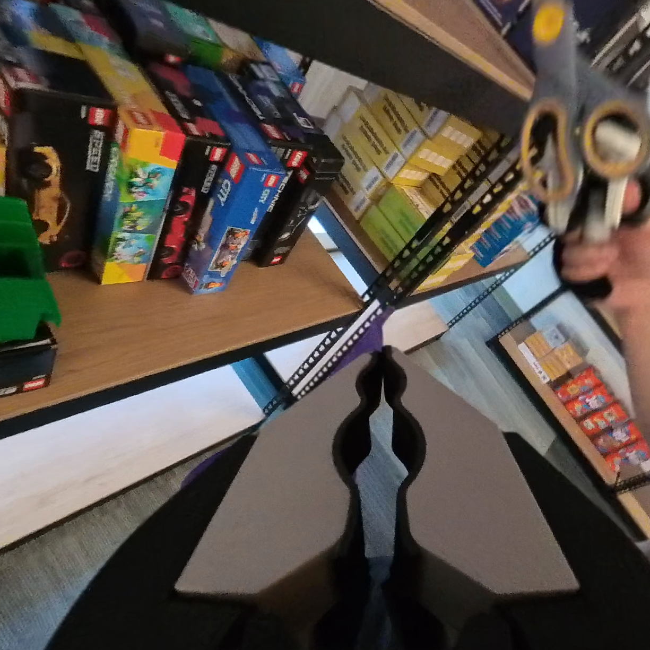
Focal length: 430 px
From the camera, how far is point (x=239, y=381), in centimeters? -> 143.2
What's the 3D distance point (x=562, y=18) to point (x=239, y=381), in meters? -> 1.301
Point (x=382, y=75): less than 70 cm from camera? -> yes
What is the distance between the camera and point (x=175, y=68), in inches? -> 26.2
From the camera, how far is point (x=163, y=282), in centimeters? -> 77.0
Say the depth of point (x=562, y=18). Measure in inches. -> 9.7
